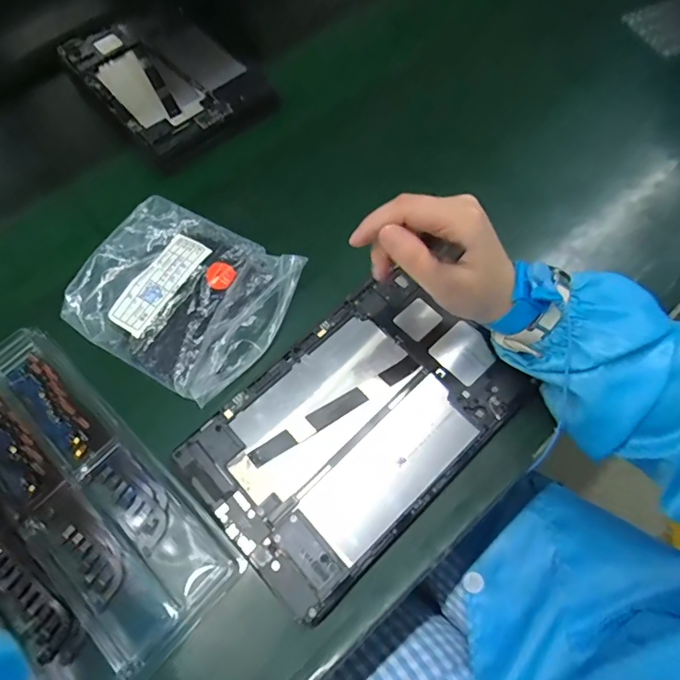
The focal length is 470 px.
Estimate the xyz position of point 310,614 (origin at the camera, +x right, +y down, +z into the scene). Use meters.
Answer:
(-0.018, 0.170, 0.290)

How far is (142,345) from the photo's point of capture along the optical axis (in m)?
0.380

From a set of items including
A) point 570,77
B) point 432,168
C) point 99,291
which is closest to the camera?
point 99,291

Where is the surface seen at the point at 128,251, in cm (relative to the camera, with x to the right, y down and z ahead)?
(-18.5, -7.7, 41.0)

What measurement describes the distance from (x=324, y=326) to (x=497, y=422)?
0.485 ft

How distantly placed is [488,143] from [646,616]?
0.690 metres

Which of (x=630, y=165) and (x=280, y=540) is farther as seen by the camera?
(x=630, y=165)

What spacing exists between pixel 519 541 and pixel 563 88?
558 mm

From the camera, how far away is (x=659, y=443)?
31.8cm

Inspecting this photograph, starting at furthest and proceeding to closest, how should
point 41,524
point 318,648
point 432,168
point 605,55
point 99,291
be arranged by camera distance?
1. point 432,168
2. point 605,55
3. point 99,291
4. point 41,524
5. point 318,648

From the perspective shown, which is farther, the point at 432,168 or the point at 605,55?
the point at 432,168

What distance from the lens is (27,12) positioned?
3.091ft

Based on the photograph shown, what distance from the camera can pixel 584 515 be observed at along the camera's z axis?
0.460 m

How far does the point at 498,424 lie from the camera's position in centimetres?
33.4

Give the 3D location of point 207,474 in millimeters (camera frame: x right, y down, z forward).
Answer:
(-93, 94, 330)

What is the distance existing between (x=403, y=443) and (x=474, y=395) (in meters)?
0.064

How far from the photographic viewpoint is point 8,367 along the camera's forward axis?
384 millimetres

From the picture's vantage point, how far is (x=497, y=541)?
46.0 centimetres

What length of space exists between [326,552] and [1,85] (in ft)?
3.849

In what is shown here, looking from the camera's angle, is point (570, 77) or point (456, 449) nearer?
point (456, 449)

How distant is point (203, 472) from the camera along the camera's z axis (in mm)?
331

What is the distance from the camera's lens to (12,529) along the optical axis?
32.5 cm
